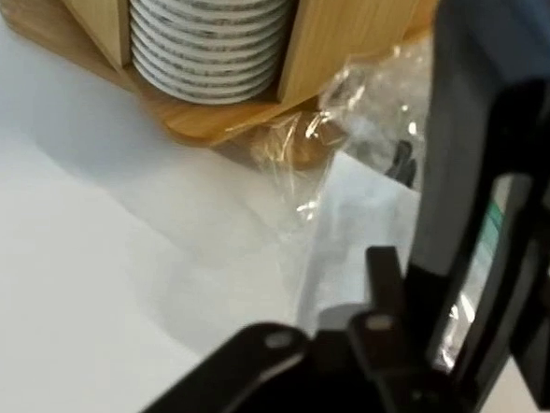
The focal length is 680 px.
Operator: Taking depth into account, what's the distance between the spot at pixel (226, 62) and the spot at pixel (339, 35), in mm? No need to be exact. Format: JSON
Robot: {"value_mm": 64}
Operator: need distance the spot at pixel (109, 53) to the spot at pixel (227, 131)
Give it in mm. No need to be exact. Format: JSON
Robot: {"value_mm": 80}
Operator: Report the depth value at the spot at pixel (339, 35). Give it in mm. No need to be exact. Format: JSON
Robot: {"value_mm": 368}
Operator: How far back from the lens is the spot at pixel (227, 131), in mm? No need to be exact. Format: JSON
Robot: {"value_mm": 371}
